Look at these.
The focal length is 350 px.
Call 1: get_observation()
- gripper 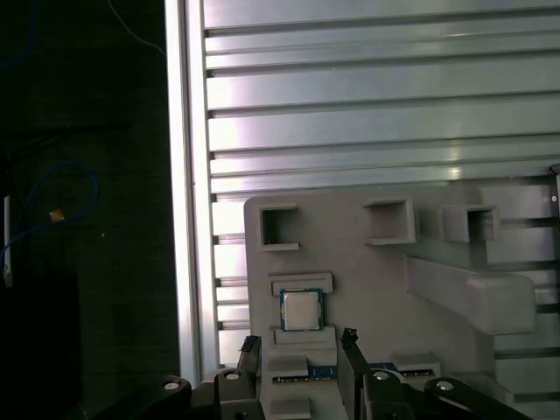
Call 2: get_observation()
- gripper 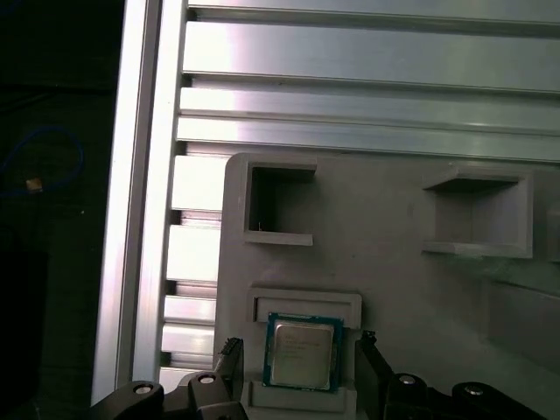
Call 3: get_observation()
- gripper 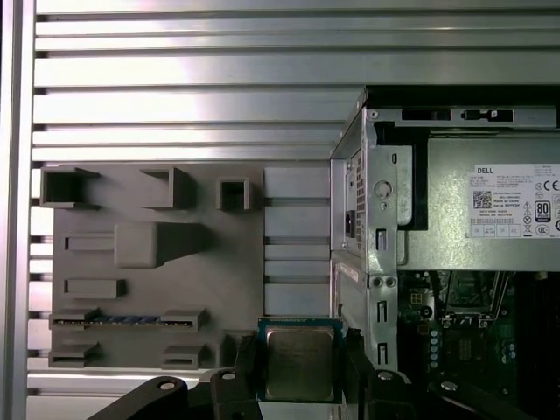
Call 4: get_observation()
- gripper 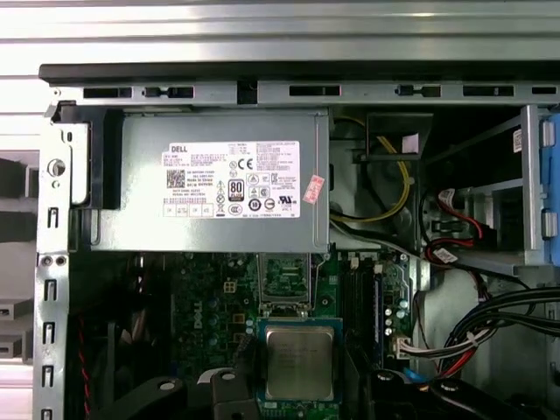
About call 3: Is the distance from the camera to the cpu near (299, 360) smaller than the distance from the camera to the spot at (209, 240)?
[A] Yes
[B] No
A

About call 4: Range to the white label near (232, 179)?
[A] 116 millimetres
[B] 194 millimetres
B

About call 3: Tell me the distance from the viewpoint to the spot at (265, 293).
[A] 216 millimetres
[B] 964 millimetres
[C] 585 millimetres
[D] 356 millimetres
D

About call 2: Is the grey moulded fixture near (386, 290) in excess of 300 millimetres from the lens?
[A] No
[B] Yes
A

